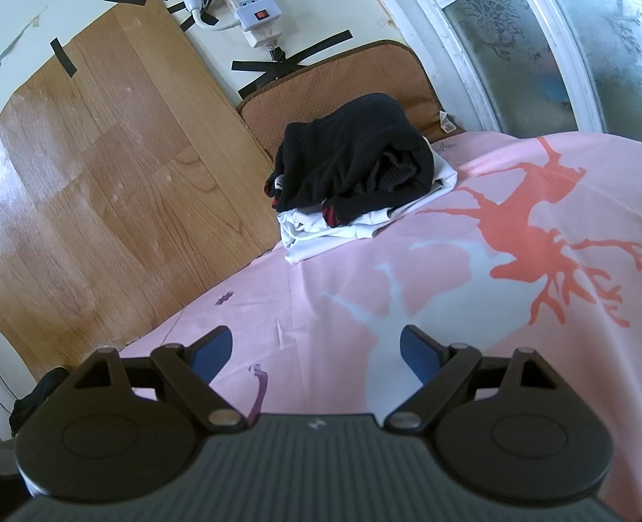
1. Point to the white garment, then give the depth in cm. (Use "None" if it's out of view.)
<321, 236>, 35.6 centimetres
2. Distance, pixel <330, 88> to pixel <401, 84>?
~13.7 centimetres
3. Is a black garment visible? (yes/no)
Yes
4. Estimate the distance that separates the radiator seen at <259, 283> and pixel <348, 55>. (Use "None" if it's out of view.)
None
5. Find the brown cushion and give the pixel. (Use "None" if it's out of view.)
<354, 80>
